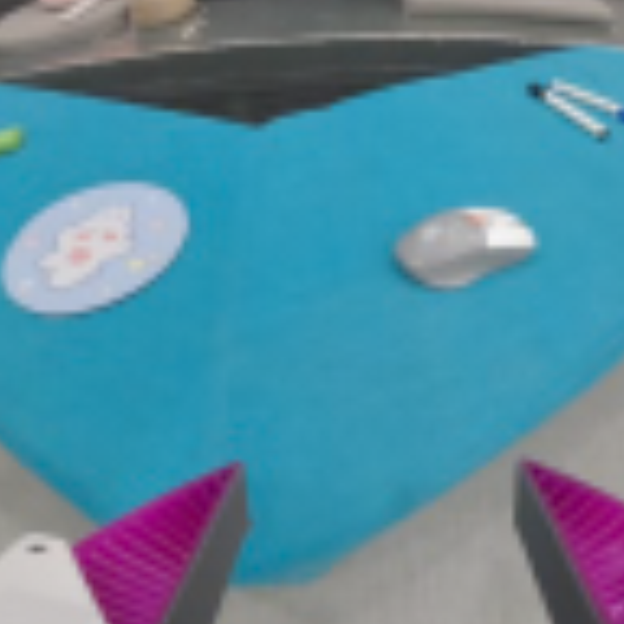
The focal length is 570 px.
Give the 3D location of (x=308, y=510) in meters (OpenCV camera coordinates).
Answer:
(-0.005, 0.124, 0.342)

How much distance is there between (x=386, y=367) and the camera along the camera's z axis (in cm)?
41.3

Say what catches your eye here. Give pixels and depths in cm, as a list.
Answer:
- small grey mouse (464, 243): 45.4 cm
- round pale disc (100, 243): 53.2 cm
- desk (568, 341): 41.9 cm
- mat (276, 347): 43.1 cm

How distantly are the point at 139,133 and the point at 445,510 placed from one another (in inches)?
26.01

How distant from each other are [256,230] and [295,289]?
0.09 m

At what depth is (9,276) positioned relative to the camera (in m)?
0.50

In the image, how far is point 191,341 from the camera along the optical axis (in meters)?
0.44

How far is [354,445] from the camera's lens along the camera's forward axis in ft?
1.21

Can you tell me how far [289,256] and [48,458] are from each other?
26.7 cm

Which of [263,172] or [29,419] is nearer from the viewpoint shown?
[29,419]

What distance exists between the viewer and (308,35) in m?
0.94

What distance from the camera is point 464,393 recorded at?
0.39m

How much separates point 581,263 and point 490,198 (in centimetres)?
12.0

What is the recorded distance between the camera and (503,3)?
96.7cm

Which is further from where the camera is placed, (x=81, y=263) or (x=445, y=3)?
(x=445, y=3)

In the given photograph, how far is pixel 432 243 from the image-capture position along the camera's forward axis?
46.1 centimetres

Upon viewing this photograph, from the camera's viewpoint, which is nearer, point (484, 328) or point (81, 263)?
point (484, 328)

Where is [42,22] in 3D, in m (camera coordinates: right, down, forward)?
(-0.642, -0.632, 1.069)
